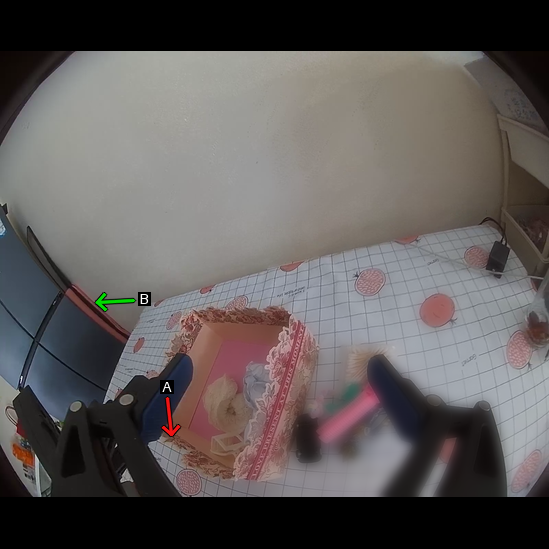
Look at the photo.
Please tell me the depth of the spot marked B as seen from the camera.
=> 45.2 inches.
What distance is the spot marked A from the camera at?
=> 9.5 inches.
